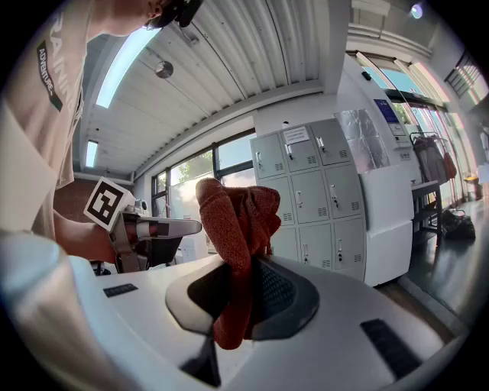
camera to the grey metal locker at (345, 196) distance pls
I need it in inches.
30.6
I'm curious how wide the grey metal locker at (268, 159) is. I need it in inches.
10.7
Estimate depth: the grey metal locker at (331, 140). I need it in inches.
33.1
